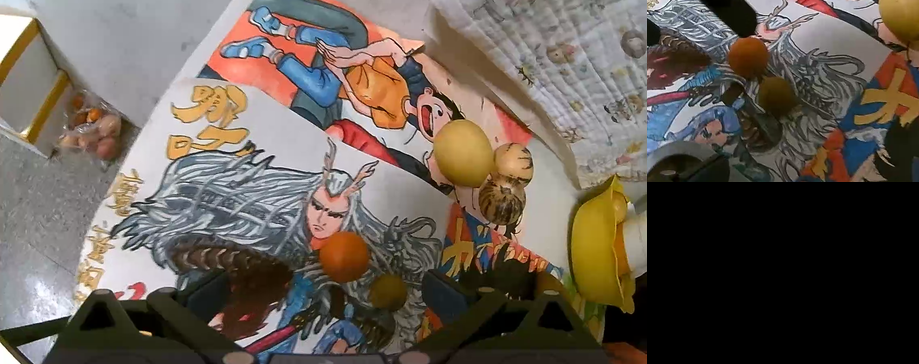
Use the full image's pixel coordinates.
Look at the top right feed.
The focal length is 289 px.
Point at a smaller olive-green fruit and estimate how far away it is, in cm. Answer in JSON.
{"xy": [777, 97], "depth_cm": 20.5}
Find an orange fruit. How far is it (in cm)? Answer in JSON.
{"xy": [748, 57], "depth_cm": 22.1}
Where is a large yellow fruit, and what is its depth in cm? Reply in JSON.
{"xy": [909, 9], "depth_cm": 23.4}
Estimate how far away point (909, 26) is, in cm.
23.7
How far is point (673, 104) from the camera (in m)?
0.211
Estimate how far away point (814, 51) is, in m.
0.247
